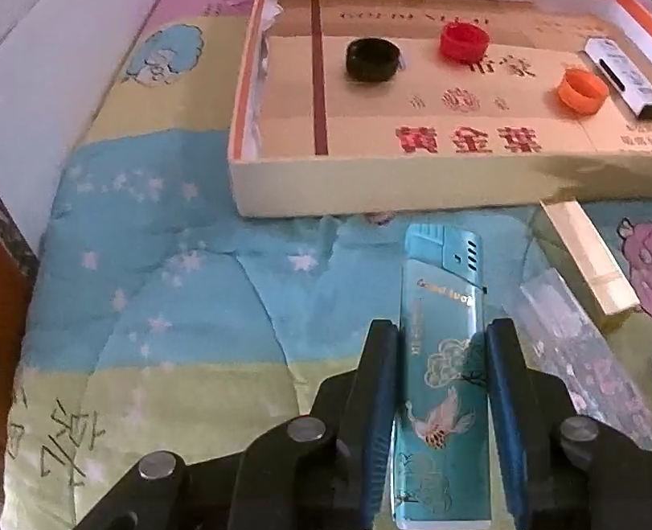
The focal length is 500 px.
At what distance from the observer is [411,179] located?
0.192 metres

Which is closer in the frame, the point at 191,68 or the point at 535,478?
the point at 535,478

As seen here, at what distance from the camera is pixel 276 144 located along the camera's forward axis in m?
0.232

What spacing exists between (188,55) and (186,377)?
8.20 inches

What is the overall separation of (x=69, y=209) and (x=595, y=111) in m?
0.290

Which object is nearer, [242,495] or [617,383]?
[242,495]

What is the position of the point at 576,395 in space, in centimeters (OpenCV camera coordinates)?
(8.1, 4.6, 14.6)

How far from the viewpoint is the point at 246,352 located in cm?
17.3

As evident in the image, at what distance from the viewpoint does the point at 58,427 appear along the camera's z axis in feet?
0.503

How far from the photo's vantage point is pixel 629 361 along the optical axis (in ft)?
0.537

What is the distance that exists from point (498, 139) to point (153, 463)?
8.69 inches

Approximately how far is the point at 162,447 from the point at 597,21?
1.380 ft

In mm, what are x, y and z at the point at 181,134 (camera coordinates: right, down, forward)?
(-76, -63, 239)

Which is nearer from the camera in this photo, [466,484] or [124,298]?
[466,484]

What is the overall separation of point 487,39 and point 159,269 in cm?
22.4

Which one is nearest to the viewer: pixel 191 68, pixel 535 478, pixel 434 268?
pixel 535 478

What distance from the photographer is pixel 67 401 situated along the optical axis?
0.159 m

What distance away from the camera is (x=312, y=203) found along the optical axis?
0.200 meters

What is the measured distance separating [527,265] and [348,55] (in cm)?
14.9

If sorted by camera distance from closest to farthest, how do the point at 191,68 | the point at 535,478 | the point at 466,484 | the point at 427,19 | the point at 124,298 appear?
the point at 535,478, the point at 466,484, the point at 124,298, the point at 191,68, the point at 427,19

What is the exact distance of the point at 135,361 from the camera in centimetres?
17.0

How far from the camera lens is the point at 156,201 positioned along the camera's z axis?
213 mm

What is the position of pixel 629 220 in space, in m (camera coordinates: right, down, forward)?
(0.145, -0.019, 0.205)
